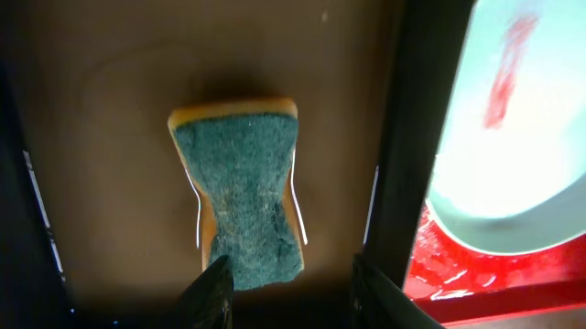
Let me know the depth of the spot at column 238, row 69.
5.5 inches.
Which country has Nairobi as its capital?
Kenya
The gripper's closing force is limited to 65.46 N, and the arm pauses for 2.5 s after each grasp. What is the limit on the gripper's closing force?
65.46 N
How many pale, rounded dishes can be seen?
One
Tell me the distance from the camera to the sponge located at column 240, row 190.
5.2 inches.
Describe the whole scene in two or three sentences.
The camera looks down into a dark-sided, open container with a brown bottom, where a worn object with a green top and a yellowish edge is lying. To the right, outside the container, are a pale dish with a reddish streak and something red with white markings under it. Dark gripper tips show at the bottom edge.
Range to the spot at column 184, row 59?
5.2 inches.
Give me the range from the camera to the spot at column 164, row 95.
5.4 inches.
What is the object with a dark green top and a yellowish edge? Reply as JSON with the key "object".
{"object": "sponge"}
